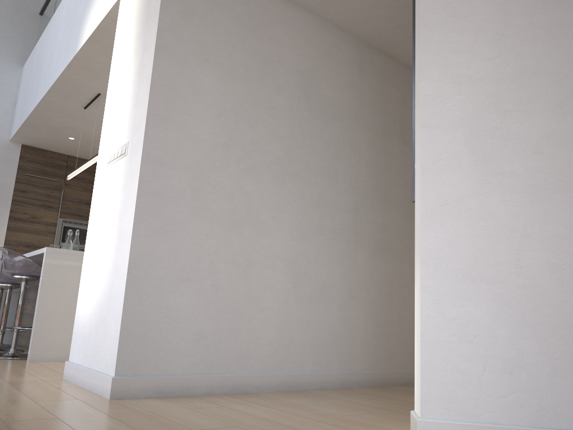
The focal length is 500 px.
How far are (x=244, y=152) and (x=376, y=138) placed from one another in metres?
1.22

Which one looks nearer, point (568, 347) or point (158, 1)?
point (568, 347)

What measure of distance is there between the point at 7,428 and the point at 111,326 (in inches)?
32.8

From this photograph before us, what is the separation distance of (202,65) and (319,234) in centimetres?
126

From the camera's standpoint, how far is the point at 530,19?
6.41 feet

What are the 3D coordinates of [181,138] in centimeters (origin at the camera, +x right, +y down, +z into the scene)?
(-57, -42, 268)

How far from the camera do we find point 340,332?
3.22 m

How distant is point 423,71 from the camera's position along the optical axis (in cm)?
196

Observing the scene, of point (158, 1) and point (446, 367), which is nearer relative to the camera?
point (446, 367)

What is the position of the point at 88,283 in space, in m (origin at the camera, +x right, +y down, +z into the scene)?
(-1.14, 0.39, 2.85)

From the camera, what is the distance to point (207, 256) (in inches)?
106

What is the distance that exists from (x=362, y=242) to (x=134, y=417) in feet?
6.55

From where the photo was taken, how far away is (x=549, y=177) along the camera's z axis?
71.4 inches

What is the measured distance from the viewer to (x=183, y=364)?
8.28 feet

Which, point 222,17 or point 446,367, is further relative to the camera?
point 222,17

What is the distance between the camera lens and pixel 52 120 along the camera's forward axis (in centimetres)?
572

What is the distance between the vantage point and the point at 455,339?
68.2 inches

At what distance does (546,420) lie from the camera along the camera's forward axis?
164 cm

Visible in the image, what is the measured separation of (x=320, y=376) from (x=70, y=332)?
80.6 inches

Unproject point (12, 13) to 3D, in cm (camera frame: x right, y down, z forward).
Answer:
(-373, -274, 675)

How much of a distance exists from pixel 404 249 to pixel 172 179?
192 cm

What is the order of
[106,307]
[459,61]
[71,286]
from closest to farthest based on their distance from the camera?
[459,61], [106,307], [71,286]

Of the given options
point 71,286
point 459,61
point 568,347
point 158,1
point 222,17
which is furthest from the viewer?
point 71,286
